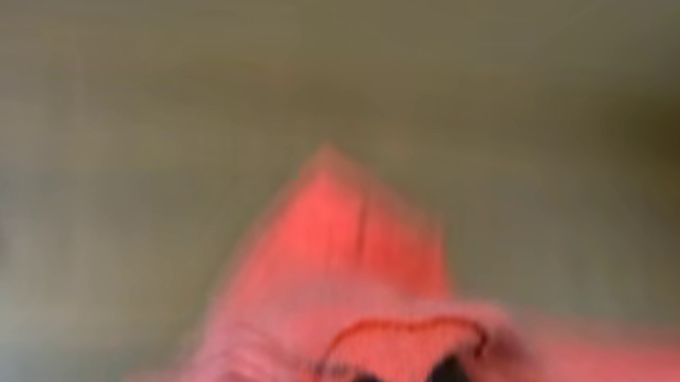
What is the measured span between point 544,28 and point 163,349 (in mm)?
597

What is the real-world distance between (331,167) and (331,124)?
0.189 ft

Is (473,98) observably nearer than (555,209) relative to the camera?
No

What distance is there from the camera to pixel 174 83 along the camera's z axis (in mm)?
667

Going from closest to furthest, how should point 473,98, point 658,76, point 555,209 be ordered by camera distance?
point 555,209 → point 473,98 → point 658,76

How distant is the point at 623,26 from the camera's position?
0.770 metres

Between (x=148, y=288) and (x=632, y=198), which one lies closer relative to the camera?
(x=148, y=288)

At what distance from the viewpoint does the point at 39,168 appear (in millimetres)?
586

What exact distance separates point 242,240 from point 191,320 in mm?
88

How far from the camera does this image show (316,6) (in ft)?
2.374

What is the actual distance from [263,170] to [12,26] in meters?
0.301

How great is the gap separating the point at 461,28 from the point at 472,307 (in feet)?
1.208

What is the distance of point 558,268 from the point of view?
2.165 ft

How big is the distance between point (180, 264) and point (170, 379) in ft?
0.331

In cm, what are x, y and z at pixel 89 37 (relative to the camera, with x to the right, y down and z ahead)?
(-26.6, -16.6, 67.2)

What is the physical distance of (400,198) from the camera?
65.9 centimetres

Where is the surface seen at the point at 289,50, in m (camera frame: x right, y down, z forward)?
(-0.059, -0.170, 0.730)

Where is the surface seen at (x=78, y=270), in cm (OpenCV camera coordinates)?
(-22.0, 6.7, 54.7)

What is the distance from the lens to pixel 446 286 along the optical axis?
0.614 m

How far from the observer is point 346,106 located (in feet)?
2.321

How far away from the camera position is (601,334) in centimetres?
62.9

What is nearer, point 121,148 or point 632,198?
point 121,148

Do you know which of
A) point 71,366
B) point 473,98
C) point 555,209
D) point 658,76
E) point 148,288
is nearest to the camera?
point 71,366
